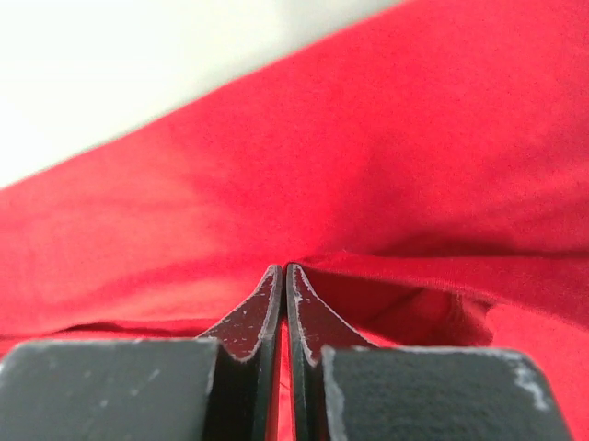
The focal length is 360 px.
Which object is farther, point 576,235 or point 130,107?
point 130,107

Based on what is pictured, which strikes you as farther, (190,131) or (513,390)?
(190,131)

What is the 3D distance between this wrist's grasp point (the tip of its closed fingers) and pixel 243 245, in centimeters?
7.2

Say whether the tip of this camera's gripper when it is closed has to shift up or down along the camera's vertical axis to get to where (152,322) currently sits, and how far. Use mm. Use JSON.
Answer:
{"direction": "down", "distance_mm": 54}

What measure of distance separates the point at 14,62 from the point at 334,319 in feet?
1.066

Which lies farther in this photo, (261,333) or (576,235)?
(576,235)

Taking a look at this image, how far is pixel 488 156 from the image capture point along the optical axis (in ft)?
0.497

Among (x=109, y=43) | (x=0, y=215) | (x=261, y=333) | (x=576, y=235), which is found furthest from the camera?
(x=0, y=215)

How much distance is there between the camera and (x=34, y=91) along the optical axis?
27.1 cm

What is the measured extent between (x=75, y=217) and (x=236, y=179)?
0.151 m

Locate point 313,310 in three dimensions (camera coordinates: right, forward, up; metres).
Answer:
(0.005, 0.098, -0.023)

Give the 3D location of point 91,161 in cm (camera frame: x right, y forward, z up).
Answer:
(-14.6, 25.7, 4.5)

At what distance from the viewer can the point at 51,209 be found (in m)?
0.286

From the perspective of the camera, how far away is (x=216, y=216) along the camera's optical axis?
21.9cm

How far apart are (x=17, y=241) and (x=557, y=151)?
393mm

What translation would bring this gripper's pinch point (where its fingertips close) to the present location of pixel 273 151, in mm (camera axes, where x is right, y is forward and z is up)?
(-7, 46, 59)

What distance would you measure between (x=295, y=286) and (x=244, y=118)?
11.5cm

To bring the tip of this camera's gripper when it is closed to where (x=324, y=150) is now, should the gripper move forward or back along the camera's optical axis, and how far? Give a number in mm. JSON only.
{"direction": "forward", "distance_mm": 34}

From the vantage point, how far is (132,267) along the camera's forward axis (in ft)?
0.854

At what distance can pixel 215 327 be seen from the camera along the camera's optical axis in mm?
86

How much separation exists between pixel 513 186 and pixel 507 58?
0.051 meters

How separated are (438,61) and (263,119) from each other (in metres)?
0.089

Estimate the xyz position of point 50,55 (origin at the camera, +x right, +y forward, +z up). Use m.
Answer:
(-0.176, 0.256, 0.121)

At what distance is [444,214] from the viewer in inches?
6.44

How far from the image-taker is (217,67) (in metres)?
0.203

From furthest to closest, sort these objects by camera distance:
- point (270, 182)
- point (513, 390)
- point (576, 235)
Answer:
1. point (270, 182)
2. point (576, 235)
3. point (513, 390)

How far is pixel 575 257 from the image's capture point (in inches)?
5.87
